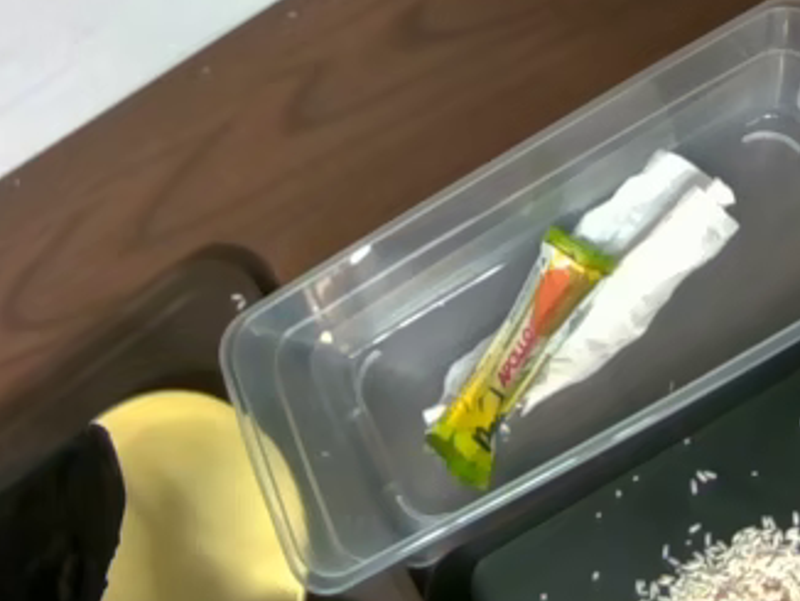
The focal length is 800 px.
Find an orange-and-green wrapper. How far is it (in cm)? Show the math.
Location: (573, 268)
Opposite edges: (452, 469), (581, 243)
Size in the image = √((581 - 452)² + (469 - 243)²) = 260 px
True size ≈ 13.3 cm
Depth = focal length × true size / size in the image = 800 × 13.3 / 260 = 40.9 cm
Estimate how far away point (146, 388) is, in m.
0.496
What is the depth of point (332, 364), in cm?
45.1
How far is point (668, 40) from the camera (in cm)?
47.5
